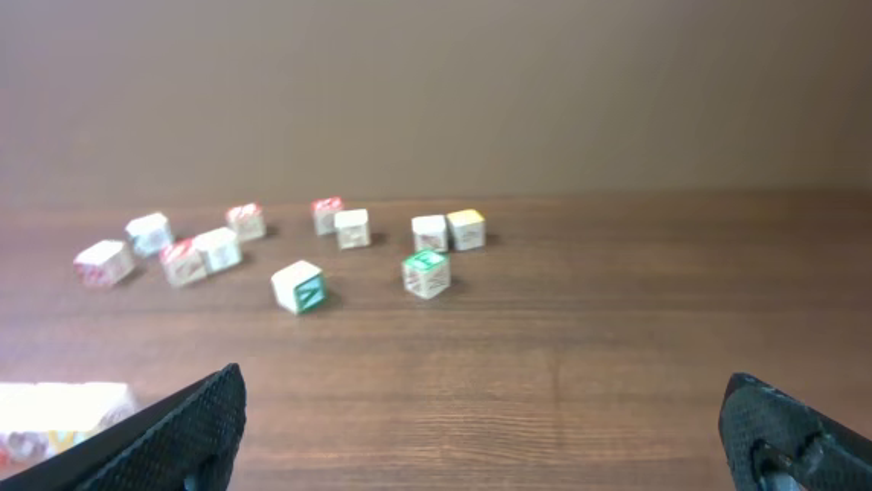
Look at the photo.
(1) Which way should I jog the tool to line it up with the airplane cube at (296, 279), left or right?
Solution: Left.
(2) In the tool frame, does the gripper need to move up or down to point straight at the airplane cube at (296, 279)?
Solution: Down.
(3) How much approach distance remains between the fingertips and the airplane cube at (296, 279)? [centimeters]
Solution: 28.2 centimeters.
